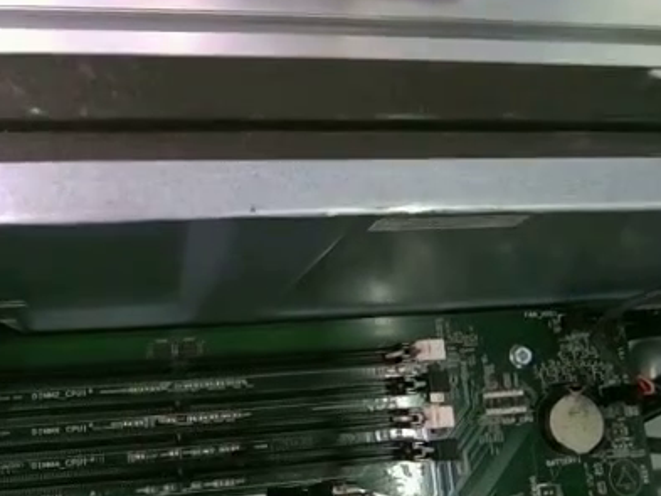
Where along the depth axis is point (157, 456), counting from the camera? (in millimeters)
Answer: Approx. 198 millimeters
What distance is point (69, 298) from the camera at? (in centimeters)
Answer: Approx. 16.4 centimeters
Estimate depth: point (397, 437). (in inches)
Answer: Approx. 8.5 inches
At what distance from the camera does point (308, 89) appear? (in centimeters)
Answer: Approx. 7.4 centimeters
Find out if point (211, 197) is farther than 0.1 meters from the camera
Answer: No
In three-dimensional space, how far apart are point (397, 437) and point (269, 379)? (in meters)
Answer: Approx. 0.045 meters
